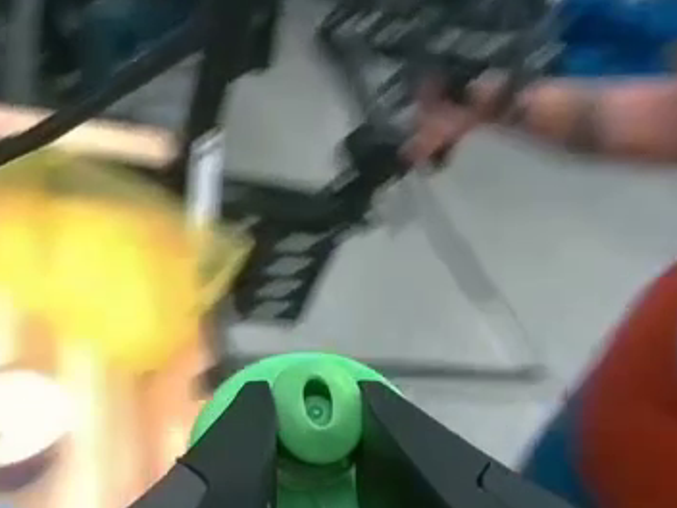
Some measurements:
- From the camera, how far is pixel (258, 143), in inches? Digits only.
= 111.2
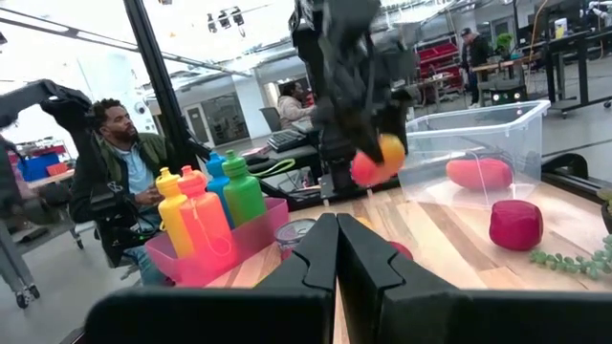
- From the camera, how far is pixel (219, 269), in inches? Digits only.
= 21.8
